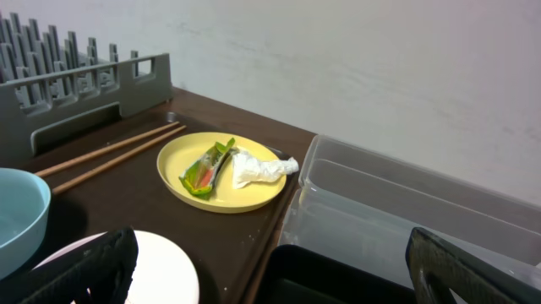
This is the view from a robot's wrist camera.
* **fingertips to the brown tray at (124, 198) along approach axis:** 20.0 cm
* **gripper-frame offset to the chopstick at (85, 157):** Left by 25.0 cm, down by 9.1 cm, forward by 26.0 cm
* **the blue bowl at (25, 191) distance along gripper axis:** 14.9 cm
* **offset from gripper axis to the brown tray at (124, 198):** Left by 17.3 cm, down by 11.7 cm
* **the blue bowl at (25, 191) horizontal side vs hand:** Left
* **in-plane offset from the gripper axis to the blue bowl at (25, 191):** Left by 23.5 cm, down by 7.3 cm
